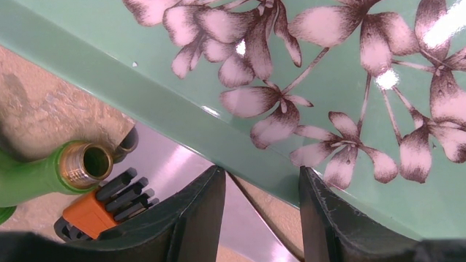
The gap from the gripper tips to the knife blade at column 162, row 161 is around 58 millimeters.
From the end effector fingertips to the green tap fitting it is 135 millimeters.
